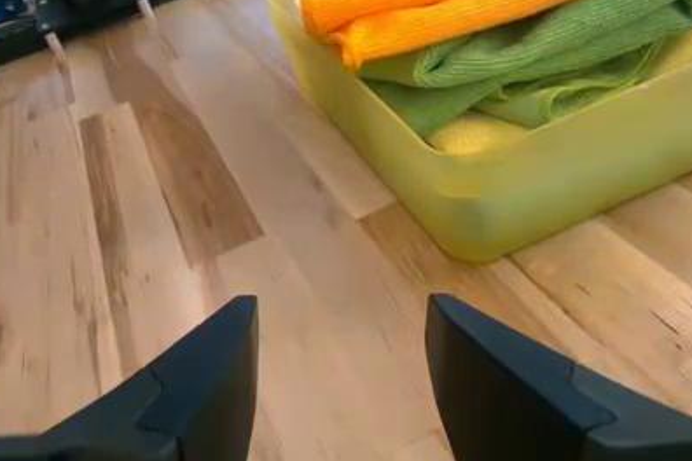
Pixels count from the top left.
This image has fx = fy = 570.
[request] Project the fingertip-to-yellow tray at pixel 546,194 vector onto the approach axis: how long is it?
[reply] 12.3 centimeters
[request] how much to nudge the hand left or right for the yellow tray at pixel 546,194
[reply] Right: 9.2 centimeters
